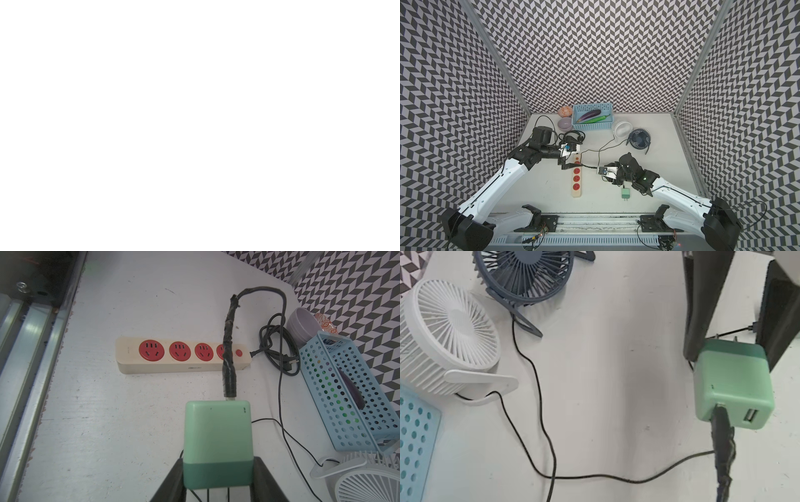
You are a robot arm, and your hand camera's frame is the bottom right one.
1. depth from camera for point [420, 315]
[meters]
0.339 meters
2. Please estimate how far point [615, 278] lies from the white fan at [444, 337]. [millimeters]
227 millimeters
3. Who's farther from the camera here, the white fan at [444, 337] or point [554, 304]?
point [554, 304]
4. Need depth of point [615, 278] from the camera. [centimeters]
44.5 centimeters
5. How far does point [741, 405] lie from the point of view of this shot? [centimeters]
17.5 centimeters
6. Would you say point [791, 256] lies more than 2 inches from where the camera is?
yes
